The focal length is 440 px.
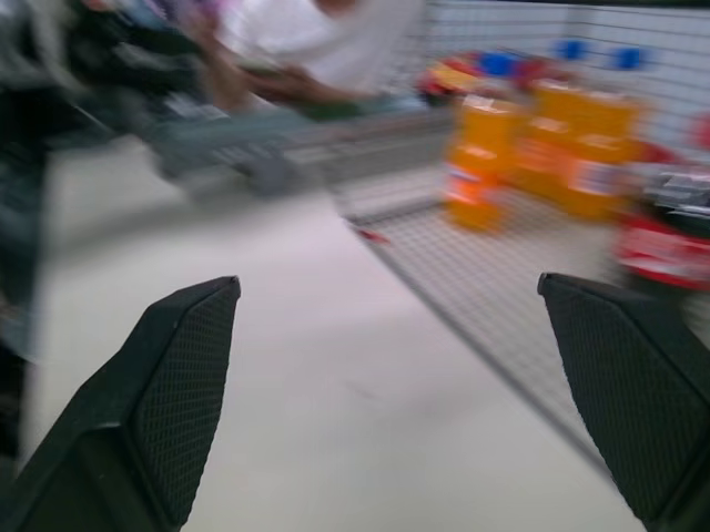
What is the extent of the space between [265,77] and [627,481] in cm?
89.9

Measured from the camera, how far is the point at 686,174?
0.25 meters

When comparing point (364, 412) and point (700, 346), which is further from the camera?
point (364, 412)

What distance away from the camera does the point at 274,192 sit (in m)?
0.48

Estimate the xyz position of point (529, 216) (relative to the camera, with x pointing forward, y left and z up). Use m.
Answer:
(0.450, -0.186, 0.048)

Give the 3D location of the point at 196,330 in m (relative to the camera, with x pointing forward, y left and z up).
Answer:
(0.076, 0.027, -0.012)

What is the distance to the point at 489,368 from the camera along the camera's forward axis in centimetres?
28.4

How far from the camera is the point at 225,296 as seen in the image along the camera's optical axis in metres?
0.09

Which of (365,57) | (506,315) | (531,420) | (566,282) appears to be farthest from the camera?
(365,57)

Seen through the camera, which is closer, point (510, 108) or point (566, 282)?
point (566, 282)

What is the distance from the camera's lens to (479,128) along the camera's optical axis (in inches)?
14.95

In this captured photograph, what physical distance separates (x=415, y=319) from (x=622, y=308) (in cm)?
25.3

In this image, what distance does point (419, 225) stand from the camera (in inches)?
17.38

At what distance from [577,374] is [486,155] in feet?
1.08

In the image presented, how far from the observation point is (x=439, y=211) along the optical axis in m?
0.46

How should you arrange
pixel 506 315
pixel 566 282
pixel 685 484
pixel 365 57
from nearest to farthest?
pixel 685 484 → pixel 566 282 → pixel 506 315 → pixel 365 57

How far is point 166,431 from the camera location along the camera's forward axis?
6.4cm

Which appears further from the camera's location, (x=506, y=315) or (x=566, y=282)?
(x=506, y=315)

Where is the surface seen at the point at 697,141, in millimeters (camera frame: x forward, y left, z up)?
(244, -196, 69)

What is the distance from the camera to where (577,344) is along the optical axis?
8.6 cm

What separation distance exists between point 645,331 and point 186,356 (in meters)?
0.07

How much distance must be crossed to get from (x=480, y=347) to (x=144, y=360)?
10.58 inches

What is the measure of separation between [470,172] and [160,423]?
0.38 m
